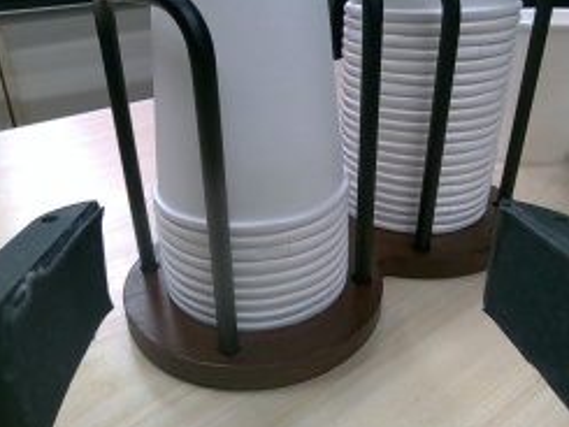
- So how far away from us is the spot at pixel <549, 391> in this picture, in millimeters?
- 174 millimeters
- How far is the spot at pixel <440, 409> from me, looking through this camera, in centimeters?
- 16.8 centimeters
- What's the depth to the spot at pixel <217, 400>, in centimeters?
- 17.1 centimeters
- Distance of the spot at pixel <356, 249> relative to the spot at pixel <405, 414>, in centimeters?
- 6.3 centimeters
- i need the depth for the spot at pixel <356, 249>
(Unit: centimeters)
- 20.4 centimeters
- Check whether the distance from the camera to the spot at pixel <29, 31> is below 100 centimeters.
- no
